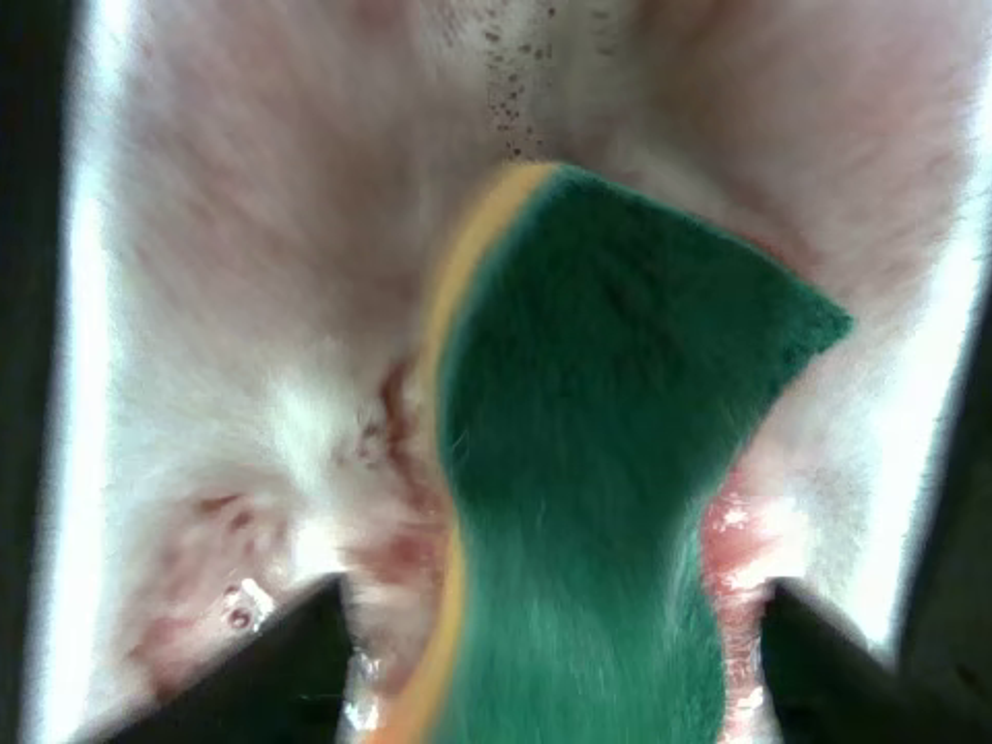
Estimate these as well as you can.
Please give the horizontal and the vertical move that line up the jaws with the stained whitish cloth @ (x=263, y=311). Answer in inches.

Left by 2.1 inches, then up by 1.1 inches.

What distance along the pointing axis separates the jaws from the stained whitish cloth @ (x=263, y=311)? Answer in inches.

1.8 inches.

